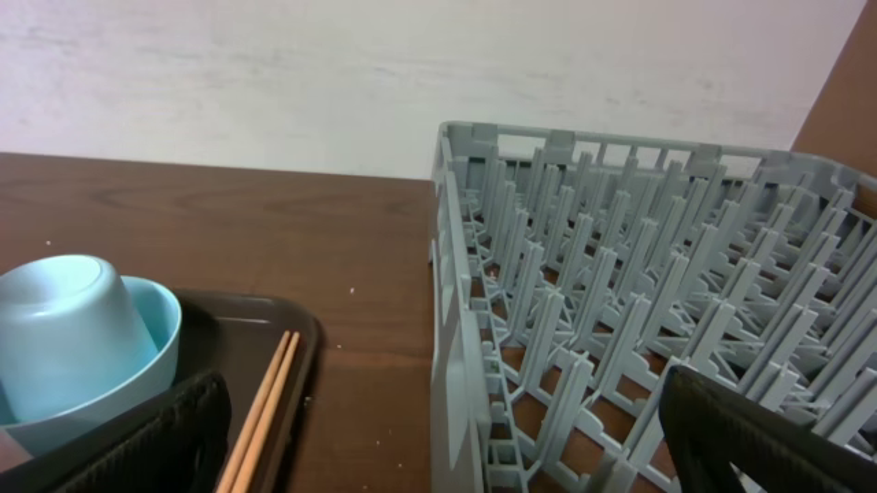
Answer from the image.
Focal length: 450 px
Q: lateral delta fingertips to the small light-blue bowl at 41,436
I need it in centimetres. Format: JSON Use signs: + is left.
A: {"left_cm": 18.6}
Q: lateral delta fingertips to the wooden chopstick at 236,459
I need it in centimetres. Format: JSON Use signs: + is left.
A: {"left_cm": 10.8}
Q: Tell me the sideways distance I'd have to cover to line up with the brown serving tray at 236,323. I need it in centimetres. Format: JSON Positive means left.
A: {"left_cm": 15.4}
Q: What's the approach-axis offset to the brown serving tray at 236,323 from the fingertips in centimetres? Format: JSON
A: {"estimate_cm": 21.3}
Q: Point the gripper at the wooden chopstick at 236,459: going by the camera picture, up or down? Format: JSON
A: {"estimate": "down"}
Q: Please tell me if, in the camera image, the end effector must shift up or down to be aimed at the small light-blue bowl at 41,436. Format: JSON
A: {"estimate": "down"}
Q: Depth reading at the small light-blue bowl at 41,436 in centimetres? Format: JSON
A: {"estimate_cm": 20.9}
